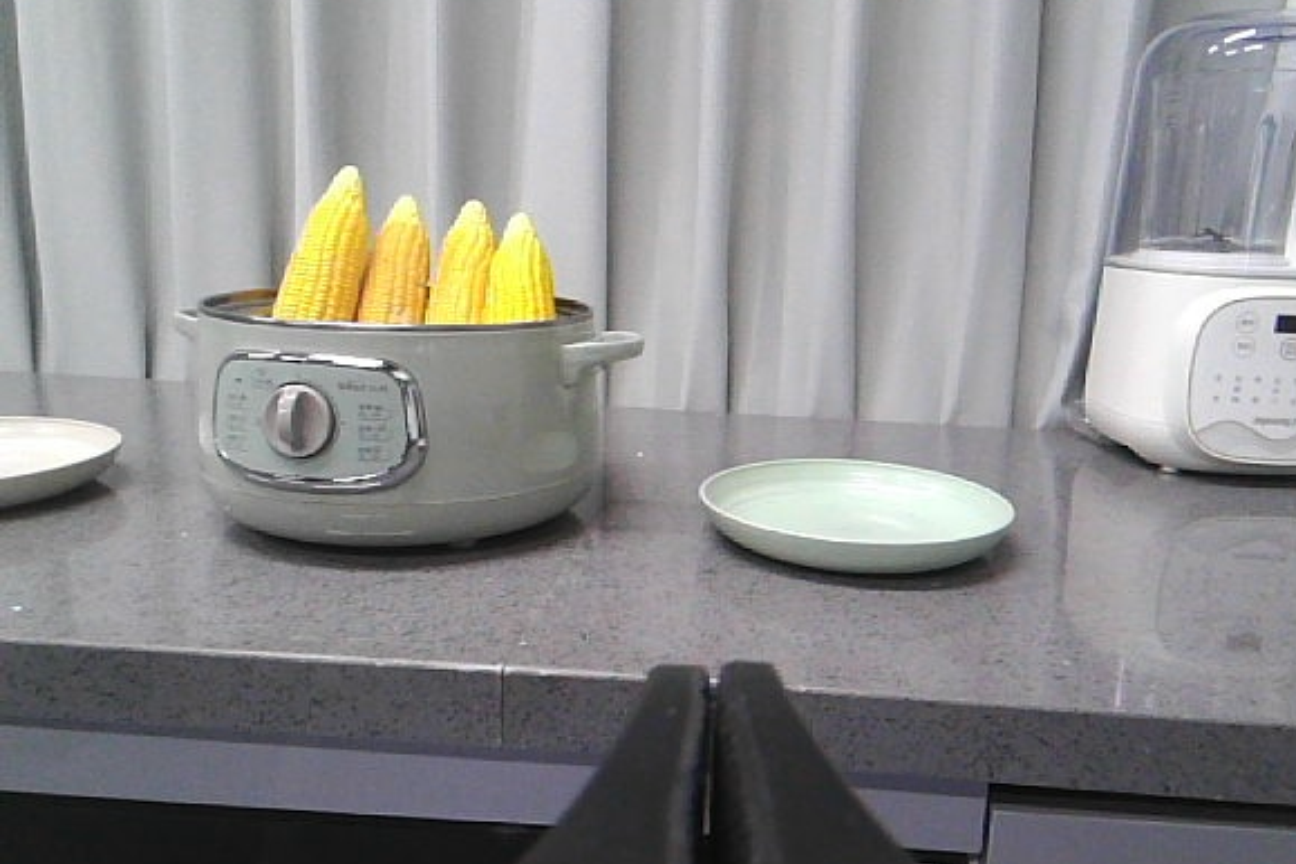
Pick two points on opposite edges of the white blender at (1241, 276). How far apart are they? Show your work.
Real size ≈ 36.0 cm
Endpoints: (1223, 472), (1267, 12)
Size in pixels = √((1267 - 1223)² + (472 - 12)²) = 462 px
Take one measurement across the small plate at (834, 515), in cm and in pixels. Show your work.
Real size ≈ 18.7 cm
Endpoints: (712, 515), (1012, 515)
Size in pixels = 1012 - 712 = 300 px
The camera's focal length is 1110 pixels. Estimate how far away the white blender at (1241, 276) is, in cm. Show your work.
Distance = focal length · real size / size in pixels = 1110 · 36.0 / 462 = 86.5 cm
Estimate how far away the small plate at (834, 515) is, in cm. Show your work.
Distance = focal length · real size / size in pixels = 1110 · 18.7 / 300 = 69.2 cm
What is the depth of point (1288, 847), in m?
0.51
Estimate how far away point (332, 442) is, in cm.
59.4
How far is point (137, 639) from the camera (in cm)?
52.3
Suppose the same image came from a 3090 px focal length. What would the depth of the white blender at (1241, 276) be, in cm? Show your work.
Distance = focal length · real size / size in pixels = 3090 · 36.0 / 462 = 240.8 cm
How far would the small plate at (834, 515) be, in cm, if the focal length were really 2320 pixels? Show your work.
Distance = focal length · real size / size in pixels = 2320 · 18.7 / 300 = 144.6 cm
